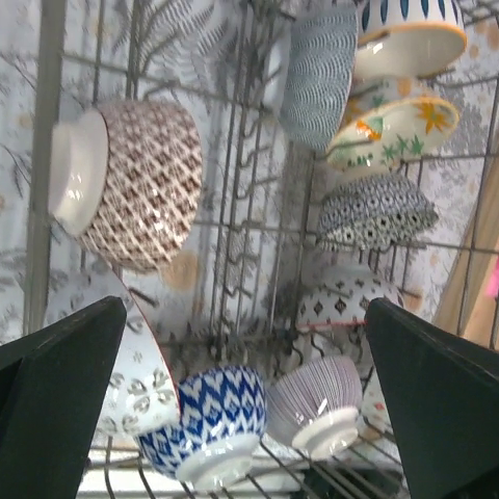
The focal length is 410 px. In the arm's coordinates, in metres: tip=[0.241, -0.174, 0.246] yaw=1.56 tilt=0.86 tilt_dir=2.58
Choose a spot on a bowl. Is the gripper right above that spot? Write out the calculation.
Bowl: pixel (206, 449)
Spot straight below the gripper: (150, 260)
Offset right in the image: about 0.038 m
Offset up in the image: about -0.142 m
Image right, in the arm's axes = (cos(yaw), sin(yaw)) = (cos(1.56), sin(1.56)) = (0.011, 1.000)
Image up, in the arm's axes = (-sin(yaw), cos(yaw)) = (-1.000, 0.011)
Move = offset right * image right + offset up * image up = 0.038 * (0.011, 1.000) + (-0.142) * (-1.000, 0.011) = (0.142, 0.036) m
Goal = tip + move = (0.241, -0.174) + (0.142, 0.036) = (0.383, -0.138) m
Distance to move = sqrt(0.142^2 + 0.036^2) = 0.146 m
Lined up (within 0.02 m)? 0.146 >= 0.02, so no
